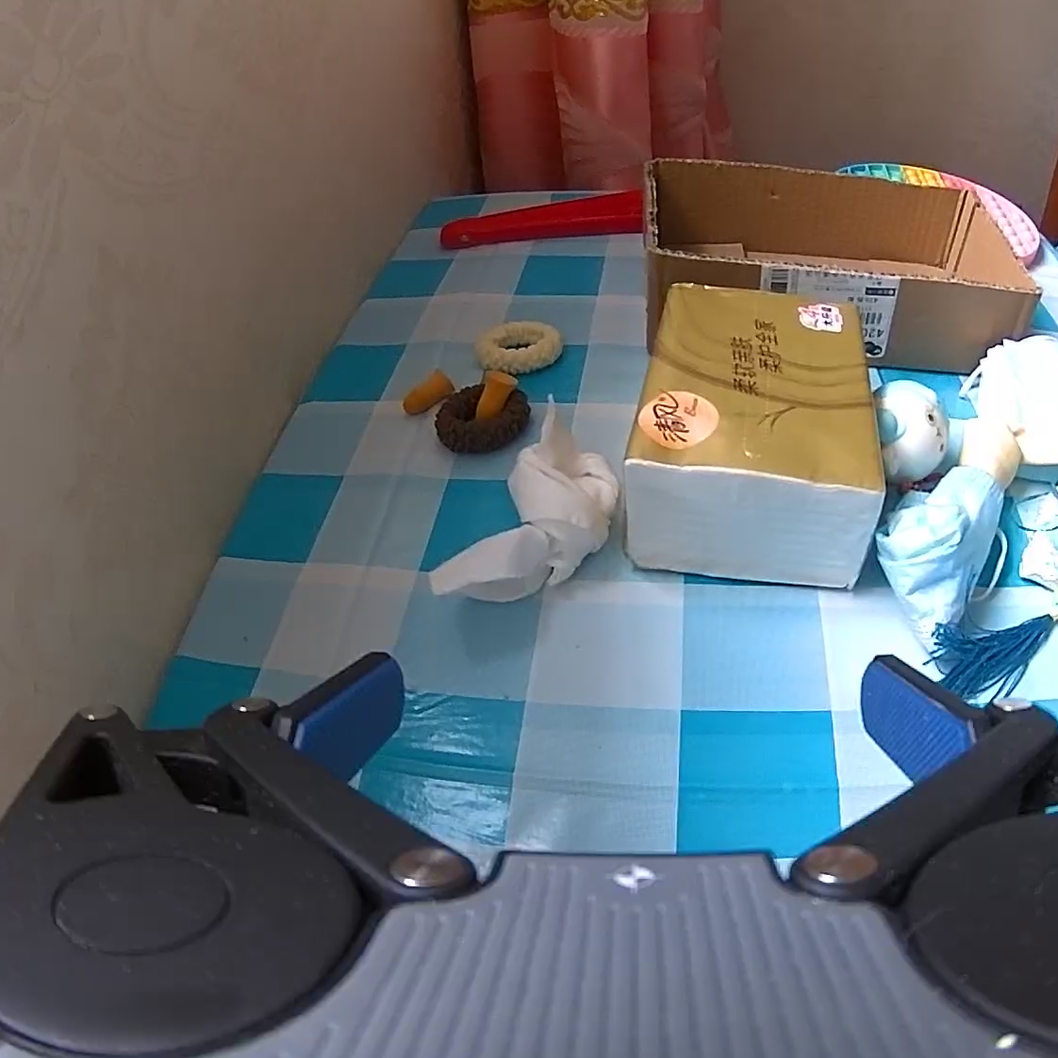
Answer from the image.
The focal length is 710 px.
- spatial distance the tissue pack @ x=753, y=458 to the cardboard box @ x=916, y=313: 17.8 cm.
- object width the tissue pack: 9.2 cm.
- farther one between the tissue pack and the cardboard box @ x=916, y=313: The cardboard box.
